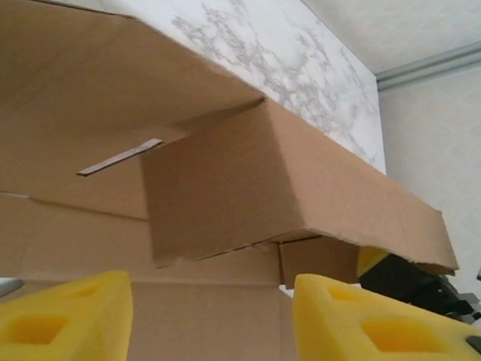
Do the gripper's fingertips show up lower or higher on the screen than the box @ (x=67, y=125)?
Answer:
Lower
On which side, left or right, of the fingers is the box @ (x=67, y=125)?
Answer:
Left
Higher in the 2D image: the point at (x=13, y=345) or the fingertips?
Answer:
The fingertips
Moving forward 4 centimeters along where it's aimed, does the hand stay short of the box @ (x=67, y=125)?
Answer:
Yes
